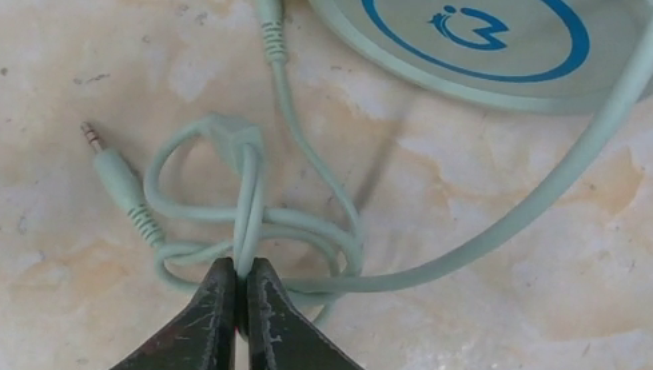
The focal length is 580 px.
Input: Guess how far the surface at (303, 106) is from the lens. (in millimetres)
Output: 183
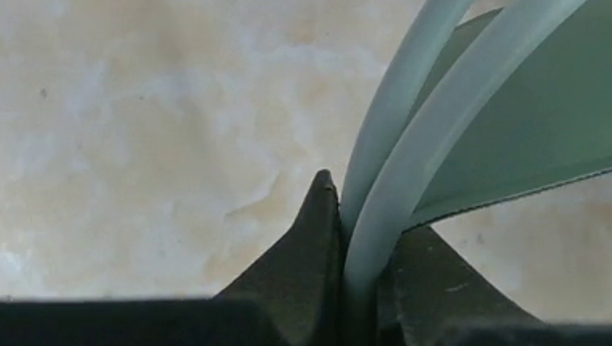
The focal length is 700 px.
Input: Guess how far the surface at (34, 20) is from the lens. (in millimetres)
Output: 249
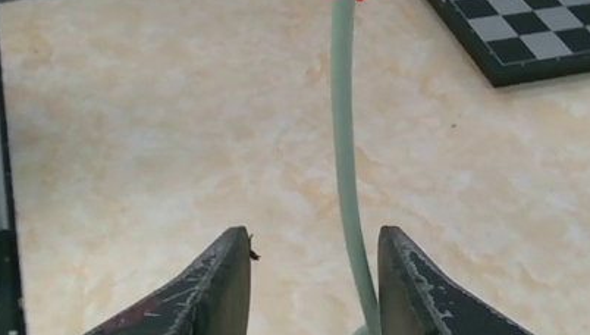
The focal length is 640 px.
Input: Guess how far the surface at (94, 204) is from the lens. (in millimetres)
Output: 454
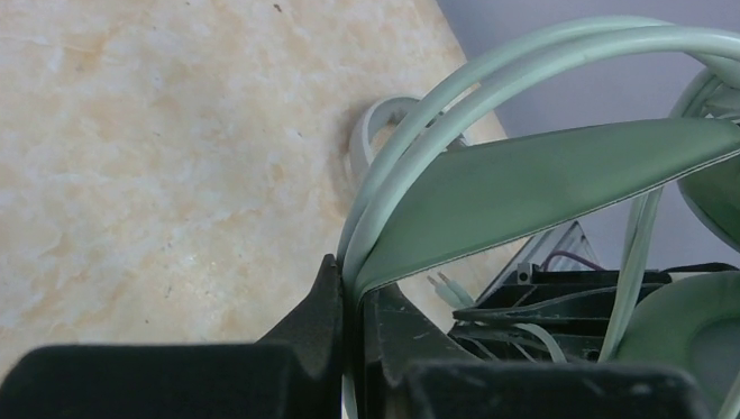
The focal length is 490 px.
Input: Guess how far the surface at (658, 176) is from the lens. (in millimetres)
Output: 119
